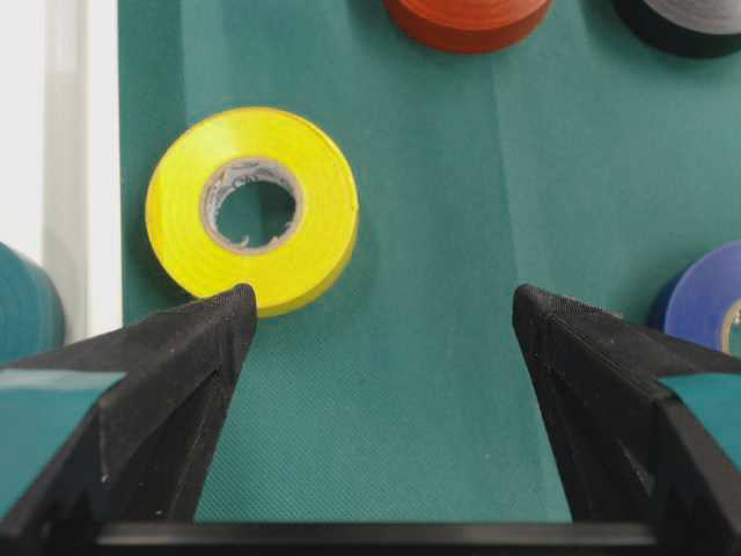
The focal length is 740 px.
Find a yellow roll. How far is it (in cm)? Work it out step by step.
Location: (243, 145)
Endpoints: (153, 177), (354, 238)
Span in pixels = √((354 - 153)² + (238 - 177)²) = 210 px
Real span ≈ 7.4 cm
Depth = focal length · real span / span in pixels = 740 · 7.4 / 210 = 26.1 cm
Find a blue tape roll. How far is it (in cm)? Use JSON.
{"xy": [31, 319], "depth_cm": 24.1}
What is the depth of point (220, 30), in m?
0.292
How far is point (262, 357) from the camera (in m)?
0.260
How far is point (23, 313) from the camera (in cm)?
24.1
